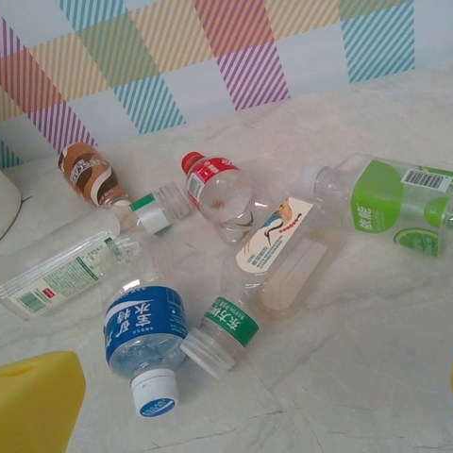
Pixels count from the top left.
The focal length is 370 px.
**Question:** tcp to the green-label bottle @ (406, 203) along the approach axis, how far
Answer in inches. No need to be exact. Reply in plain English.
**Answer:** 7 in or so.

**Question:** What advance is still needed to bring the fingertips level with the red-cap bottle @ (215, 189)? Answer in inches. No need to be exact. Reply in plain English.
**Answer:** Still 11 in.

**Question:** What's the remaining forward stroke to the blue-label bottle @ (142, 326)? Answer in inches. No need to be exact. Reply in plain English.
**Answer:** 6 in along the approach axis.

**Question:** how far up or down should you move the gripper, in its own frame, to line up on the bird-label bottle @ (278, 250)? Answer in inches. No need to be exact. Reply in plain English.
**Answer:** The TCP, moving up or down in the gripper's frame to center on the bird-label bottle @ (278, 250), needs to go 3 in down.

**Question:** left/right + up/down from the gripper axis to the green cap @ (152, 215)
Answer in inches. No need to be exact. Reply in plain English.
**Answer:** To line the gripper up with the green cap @ (152, 215) in its own frame, it should move 5 in to the left and 4 in down.

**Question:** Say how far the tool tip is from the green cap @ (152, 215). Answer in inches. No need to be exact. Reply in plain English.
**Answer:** Looks like 13 in.

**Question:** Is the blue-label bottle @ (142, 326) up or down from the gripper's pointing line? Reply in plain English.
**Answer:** For pointing at the blue-label bottle @ (142, 326), the required vertical shift in gripper coordinates is down.

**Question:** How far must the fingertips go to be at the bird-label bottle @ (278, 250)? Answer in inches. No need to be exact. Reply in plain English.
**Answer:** About 7 in from the bird-label bottle @ (278, 250).

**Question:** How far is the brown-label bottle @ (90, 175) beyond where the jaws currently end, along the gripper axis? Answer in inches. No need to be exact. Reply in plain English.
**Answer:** About 15 in, forward only.

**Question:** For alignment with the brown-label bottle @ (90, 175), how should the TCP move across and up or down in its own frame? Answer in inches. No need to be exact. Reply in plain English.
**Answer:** The gripper should go 9 in to the left and 3 in down.

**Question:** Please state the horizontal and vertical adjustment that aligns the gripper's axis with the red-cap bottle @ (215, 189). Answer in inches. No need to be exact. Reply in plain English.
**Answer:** In the gripper frame, pointing the fingers straight at the red-cap bottle @ (215, 189) calls for a shift of 2 in to the left and 2 in down.

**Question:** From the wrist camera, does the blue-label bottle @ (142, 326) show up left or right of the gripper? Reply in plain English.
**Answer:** Left.

